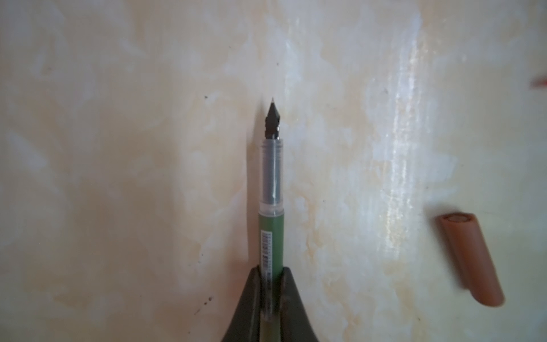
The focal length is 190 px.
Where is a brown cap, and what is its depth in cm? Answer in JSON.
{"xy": [460, 225], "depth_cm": 8.3}
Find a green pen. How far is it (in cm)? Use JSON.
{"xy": [270, 205], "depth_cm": 8.4}
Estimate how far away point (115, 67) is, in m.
0.092
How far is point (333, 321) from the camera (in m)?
0.101
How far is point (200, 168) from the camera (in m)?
0.095
